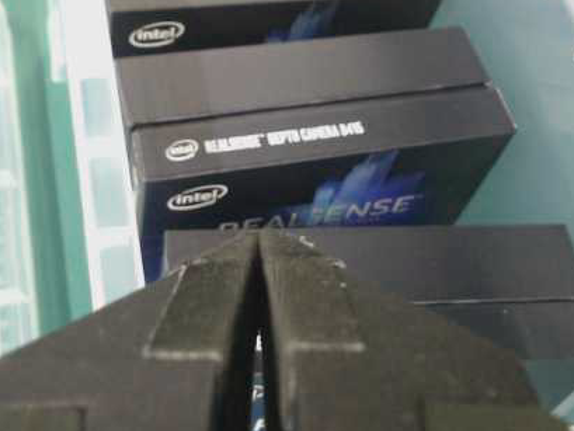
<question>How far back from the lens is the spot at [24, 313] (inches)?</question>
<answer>15.3</answer>
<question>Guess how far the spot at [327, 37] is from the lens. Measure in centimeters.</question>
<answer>38.9</answer>
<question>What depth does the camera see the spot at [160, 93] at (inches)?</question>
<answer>12.8</answer>
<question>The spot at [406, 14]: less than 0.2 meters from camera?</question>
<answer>No</answer>
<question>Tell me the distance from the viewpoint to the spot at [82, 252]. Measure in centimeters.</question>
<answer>42.1</answer>
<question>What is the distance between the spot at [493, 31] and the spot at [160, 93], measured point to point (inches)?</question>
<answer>5.6</answer>
